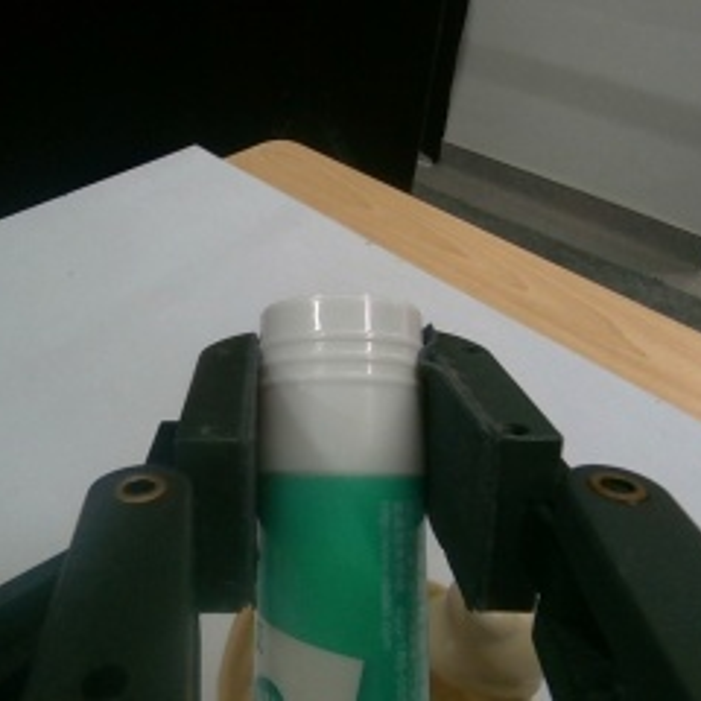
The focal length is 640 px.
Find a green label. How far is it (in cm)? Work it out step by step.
Location: (340, 576)
Opposite edges: (343, 477), (343, 655)
Size in pixels = 655 − 477 = 178 px
Actual size ≈ 2.3 cm
Distance = focal length × actual size / size in pixels = 640 × 2.3 / 178 = 8.3 cm
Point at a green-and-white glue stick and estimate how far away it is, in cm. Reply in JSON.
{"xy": [340, 506], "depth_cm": 8.6}
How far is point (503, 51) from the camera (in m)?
1.620
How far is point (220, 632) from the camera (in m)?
0.238
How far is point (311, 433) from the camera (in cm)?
8.9
